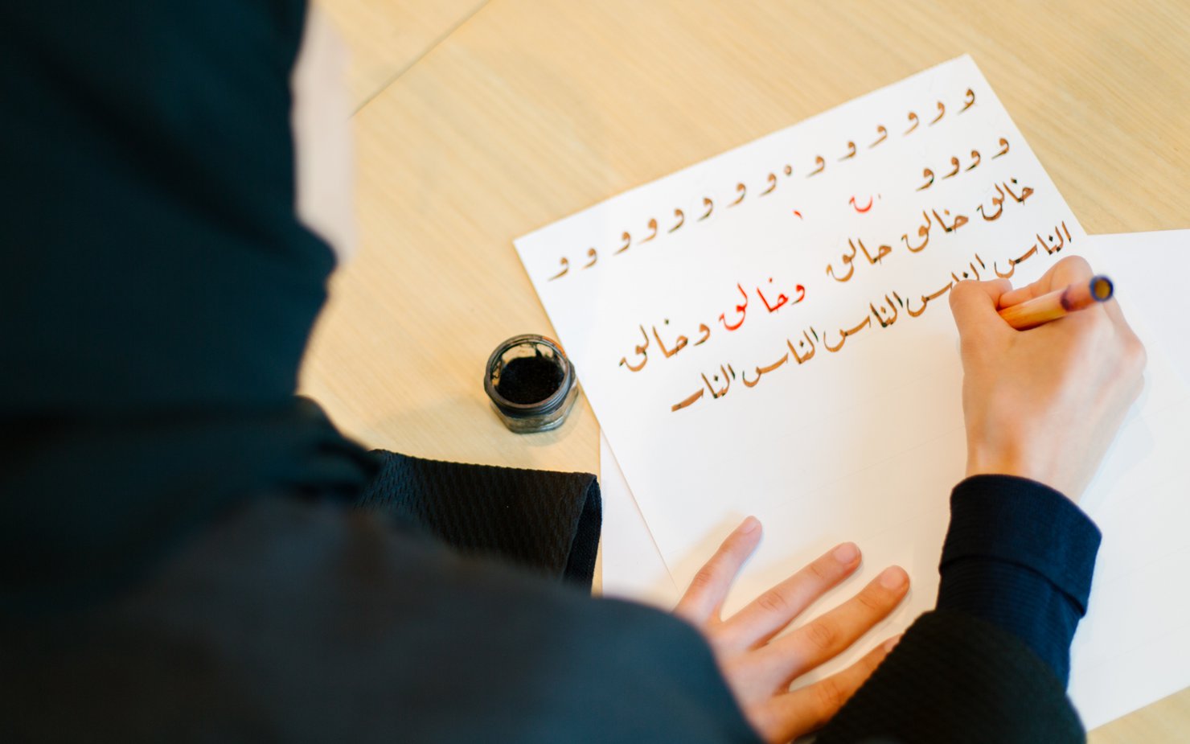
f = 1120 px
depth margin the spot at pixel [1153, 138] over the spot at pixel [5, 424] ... 22.0 cm.
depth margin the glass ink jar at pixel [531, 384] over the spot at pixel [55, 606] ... 18.5 cm.
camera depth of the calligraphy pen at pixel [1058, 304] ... 47.1 cm.
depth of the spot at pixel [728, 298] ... 53.1 cm.
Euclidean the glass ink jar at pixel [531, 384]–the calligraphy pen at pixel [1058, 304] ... 23.0 cm.
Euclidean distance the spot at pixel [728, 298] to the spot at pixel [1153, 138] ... 21.8 cm.
